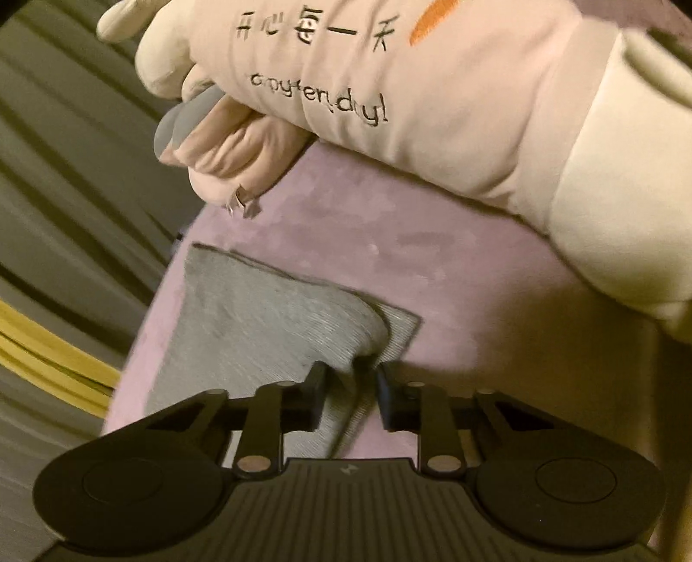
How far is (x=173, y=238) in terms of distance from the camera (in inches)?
41.78

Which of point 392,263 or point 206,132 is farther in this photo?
point 206,132

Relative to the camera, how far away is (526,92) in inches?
3.61

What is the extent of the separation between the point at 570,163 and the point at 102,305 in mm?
1266

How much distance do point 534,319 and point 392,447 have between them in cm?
10.0

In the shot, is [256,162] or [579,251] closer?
[579,251]

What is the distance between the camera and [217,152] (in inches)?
11.69

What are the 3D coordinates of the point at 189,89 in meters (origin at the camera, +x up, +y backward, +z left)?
(0.240, -0.282, 0.191)

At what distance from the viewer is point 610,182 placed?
8.1cm

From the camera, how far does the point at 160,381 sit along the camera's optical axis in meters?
0.31

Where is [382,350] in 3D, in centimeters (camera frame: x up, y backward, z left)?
(-3.2, -18.3, -1.7)

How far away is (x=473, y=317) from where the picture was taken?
0.17m

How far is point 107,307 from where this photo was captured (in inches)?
35.77

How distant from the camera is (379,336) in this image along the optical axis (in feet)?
0.60

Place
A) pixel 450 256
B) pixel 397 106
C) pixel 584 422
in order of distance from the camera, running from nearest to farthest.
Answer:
pixel 584 422, pixel 397 106, pixel 450 256

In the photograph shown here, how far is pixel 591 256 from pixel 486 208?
0.295 feet

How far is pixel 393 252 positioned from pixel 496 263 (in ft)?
0.23

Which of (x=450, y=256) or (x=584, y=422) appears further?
(x=450, y=256)

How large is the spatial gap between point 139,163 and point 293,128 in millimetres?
971

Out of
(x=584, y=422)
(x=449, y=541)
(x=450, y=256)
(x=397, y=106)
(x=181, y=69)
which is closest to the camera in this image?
(x=449, y=541)

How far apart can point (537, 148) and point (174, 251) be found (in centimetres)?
122.4

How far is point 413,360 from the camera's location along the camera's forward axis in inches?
6.85

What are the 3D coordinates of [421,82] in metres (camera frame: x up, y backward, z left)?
(0.095, -0.119, -0.031)
